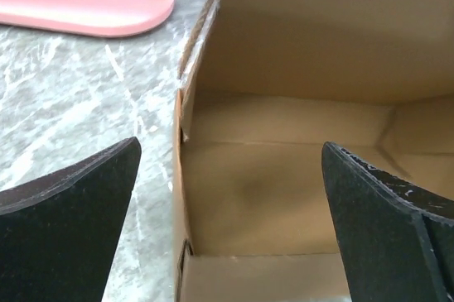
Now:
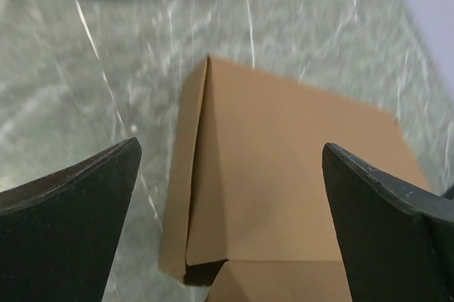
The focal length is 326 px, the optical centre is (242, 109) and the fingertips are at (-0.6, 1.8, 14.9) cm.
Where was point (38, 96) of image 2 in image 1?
[74, 109]
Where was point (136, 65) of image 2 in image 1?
[154, 83]
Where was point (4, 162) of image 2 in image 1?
[45, 157]
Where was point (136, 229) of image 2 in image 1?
[158, 211]
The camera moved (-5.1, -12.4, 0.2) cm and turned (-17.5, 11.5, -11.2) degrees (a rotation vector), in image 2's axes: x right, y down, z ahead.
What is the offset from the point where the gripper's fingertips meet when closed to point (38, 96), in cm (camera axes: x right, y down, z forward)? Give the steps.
Same point in image 1: (74, 109)
Lens distortion: small
Corrected for the turn = (74, 109) rotated by (17.5, -11.5, 11.2) degrees = (-21, -50)
Parallax in y = -50 - 96 = -146 px
Pixels from centre = -50 - 109 = -159 px
Depth = (focal length · move down - pixels from centre · move ahead) / parallax = (326 · (-12.4) - (-159) · 0.2) / (-146) = (-4042.4 - (-31.8)) / (-146) = -4010.6 / (-146) = 27.5 cm
Right of the camera ≈ -17.5 cm
Down from the camera ≈ -1.1 cm
From the fingertips = (right, down, depth) - fingertips = (-17.5, -1.1, 27.5) - (-0.6, 1.8, 14.9) = (-16.9, -2.9, 12.6) cm
Is that point where the fingertips would close? no
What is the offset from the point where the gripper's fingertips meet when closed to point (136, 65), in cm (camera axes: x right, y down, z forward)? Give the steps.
Same point in image 1: (154, 83)
Lens distortion: small
Corrected for the turn = (154, 83) rotated by (17.5, -11.5, 11.2) degrees = (86, -57)
Parallax in y = -57 - 65 = -122 px
Pixels from centre = -57 - 109 = -166 px
Depth = (focal length · move down - pixels from centre · move ahead) / parallax = (326 · (-12.4) - (-166) · 0.2) / (-122) = (-4042.4 - (-33.2)) / (-122) = -4009.2 / (-122) = 32.9 cm
Right of the camera = (x - centre x) · depth / focal length = (136 - 242) · 32.9 / 326 = -10.7 cm
Down from the camera = (y - centre y) · depth / focal length = (65 - 109) · 32.9 / 326 = -4.4 cm
From the fingertips = (right, down, depth) - fingertips = (-10.7, -4.4, 32.9) - (-0.6, 1.8, 14.9) = (-10.1, -6.2, 18.0) cm
Is that point where the fingertips would close? no
